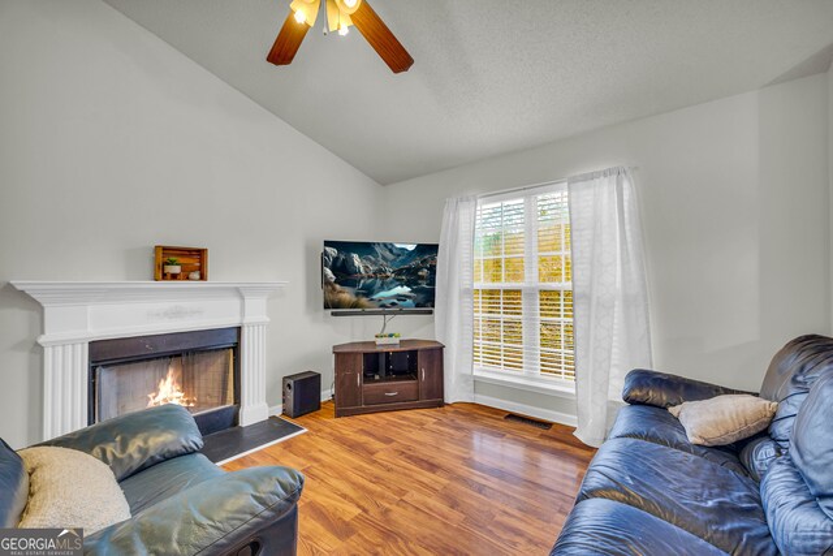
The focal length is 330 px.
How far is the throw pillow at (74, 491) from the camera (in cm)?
97.2
